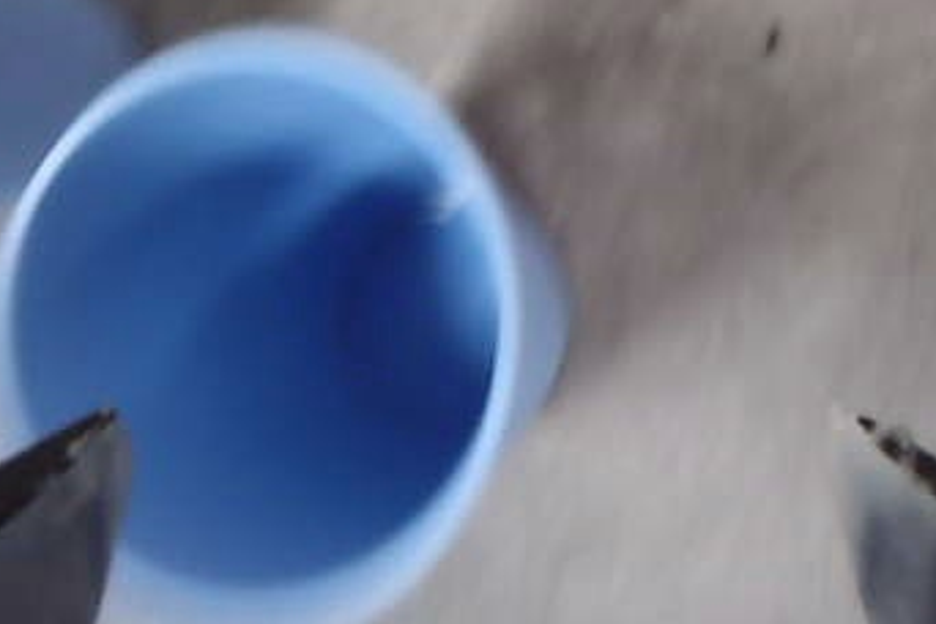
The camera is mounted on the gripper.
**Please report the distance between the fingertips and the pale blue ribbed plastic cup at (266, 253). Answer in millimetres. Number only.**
133

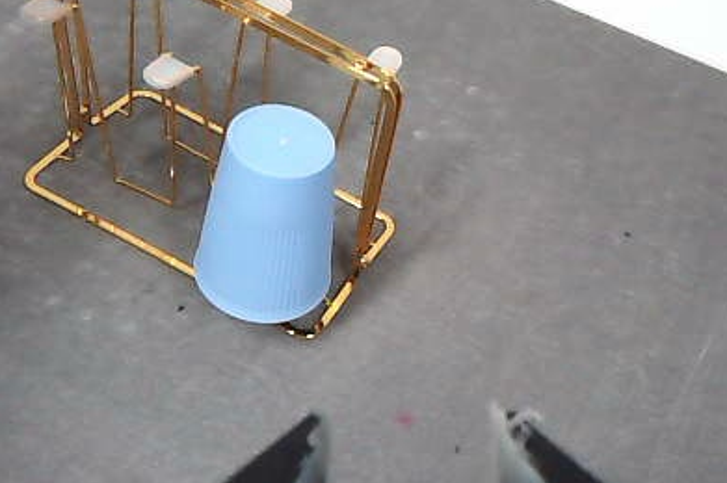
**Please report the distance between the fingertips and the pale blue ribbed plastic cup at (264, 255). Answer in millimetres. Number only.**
332

